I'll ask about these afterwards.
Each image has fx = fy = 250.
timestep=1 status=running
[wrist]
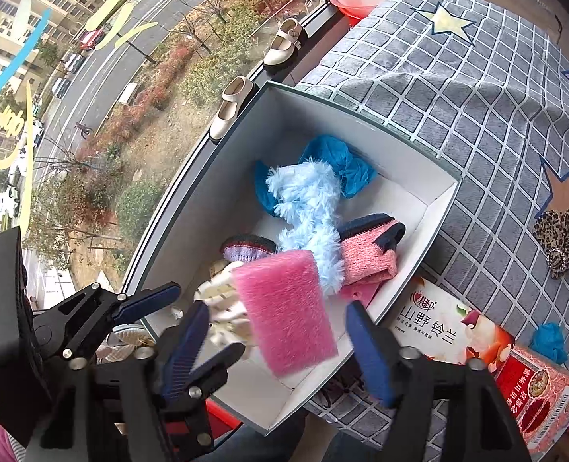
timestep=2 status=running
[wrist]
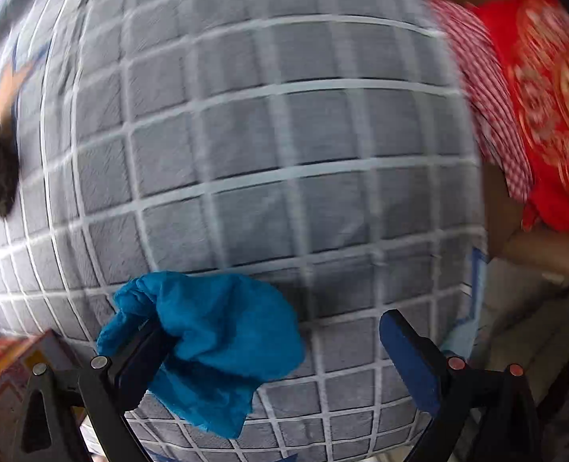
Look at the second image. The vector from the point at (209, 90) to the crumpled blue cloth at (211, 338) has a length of 111 mm.
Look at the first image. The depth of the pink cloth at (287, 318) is 146 mm.
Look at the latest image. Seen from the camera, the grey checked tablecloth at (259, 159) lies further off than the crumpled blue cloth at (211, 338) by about 24 mm.
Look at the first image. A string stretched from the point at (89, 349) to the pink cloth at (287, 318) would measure 131 mm.
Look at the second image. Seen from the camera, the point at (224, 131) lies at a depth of 105 mm.
